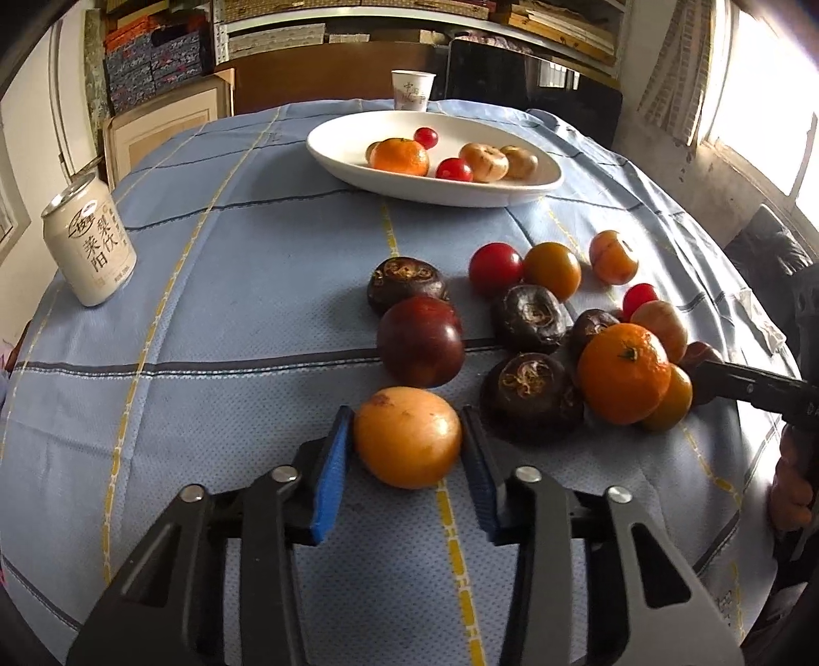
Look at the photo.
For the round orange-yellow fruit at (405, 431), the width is 1.5 in.
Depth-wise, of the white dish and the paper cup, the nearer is the white dish.
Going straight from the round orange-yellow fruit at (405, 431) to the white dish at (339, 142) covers 12.5 in.
